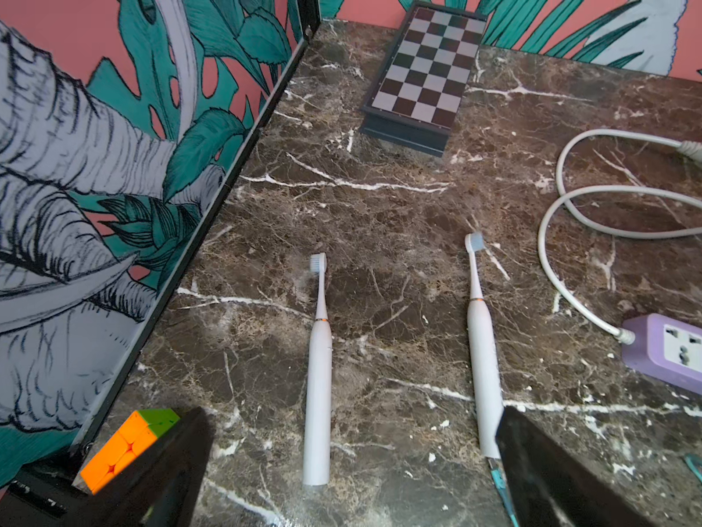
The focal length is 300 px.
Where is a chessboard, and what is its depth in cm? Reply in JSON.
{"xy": [412, 101], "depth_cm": 40.3}
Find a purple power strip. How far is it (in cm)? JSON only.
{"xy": [643, 355], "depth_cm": 28.0}
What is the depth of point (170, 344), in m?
0.329
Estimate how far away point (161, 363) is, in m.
0.321
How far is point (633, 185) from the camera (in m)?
0.382
